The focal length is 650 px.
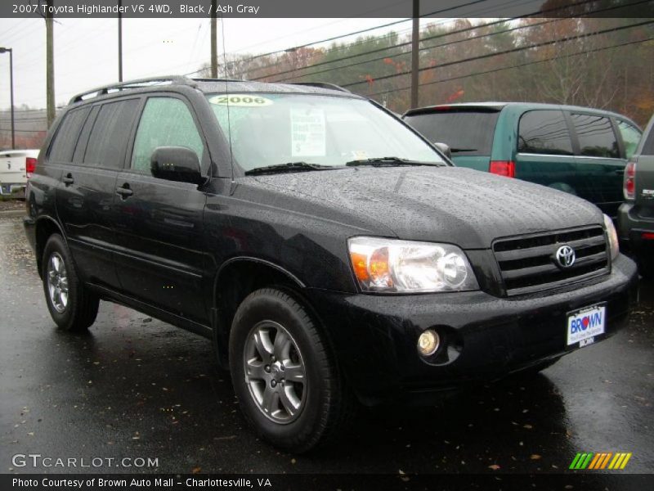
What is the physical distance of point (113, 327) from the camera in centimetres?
556

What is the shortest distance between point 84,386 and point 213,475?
156cm

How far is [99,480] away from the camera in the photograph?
2875 millimetres

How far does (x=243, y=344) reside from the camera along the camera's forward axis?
3230 mm

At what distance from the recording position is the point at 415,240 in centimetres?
276

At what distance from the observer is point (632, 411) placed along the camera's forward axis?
3.54m

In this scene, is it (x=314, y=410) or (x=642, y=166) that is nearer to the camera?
(x=314, y=410)

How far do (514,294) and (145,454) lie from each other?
1888 mm

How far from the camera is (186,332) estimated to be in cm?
541

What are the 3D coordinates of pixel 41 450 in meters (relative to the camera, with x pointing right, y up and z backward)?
(-1.40, -1.00, -3.16)

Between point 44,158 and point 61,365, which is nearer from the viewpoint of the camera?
point 61,365

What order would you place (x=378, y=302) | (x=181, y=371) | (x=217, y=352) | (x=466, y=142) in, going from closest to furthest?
(x=378, y=302) → (x=217, y=352) → (x=181, y=371) → (x=466, y=142)

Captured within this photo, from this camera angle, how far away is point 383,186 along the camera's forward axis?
3303 mm

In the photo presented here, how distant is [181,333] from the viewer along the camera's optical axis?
5.36 meters

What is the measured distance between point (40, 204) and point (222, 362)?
2863 millimetres

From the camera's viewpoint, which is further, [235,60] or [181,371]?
[235,60]

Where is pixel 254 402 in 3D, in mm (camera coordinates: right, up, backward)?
(-360, -780, -3217)

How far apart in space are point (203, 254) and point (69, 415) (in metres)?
1.19

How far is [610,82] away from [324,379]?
1772 inches

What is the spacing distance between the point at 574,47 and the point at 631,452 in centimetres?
4413

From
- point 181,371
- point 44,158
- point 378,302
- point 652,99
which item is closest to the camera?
point 378,302

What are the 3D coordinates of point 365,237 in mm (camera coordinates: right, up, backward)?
(166, 33, -2762)

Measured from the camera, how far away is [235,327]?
3.25m
